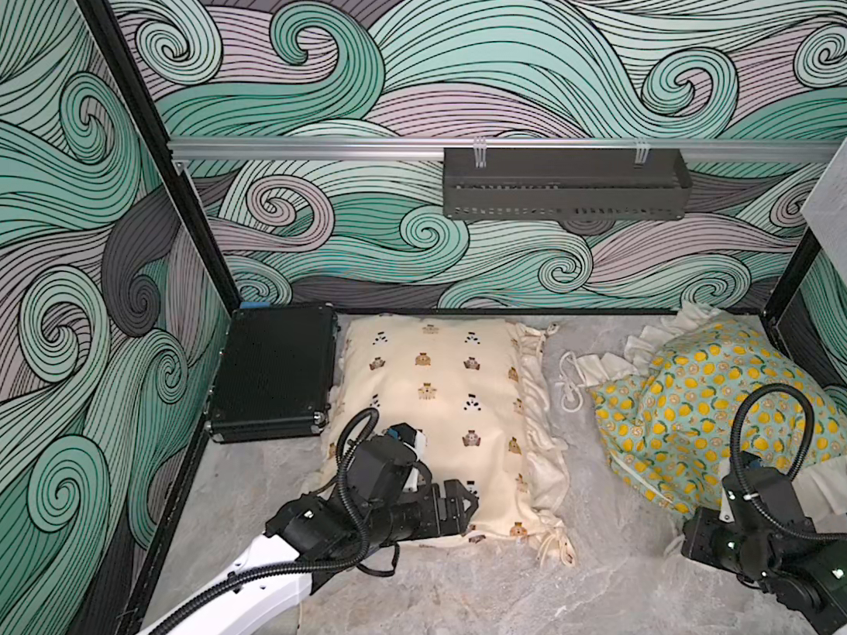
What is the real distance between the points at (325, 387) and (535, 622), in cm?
54.3
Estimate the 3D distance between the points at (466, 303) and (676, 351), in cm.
47.1
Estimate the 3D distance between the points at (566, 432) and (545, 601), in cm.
30.6
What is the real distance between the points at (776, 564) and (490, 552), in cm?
44.6
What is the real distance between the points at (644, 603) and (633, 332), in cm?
55.8
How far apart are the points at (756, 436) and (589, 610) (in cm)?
38.4
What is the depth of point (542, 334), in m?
1.145
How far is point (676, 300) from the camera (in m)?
1.257
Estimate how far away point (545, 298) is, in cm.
125.6
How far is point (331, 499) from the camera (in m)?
0.609
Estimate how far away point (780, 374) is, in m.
0.992
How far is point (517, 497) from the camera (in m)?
0.875
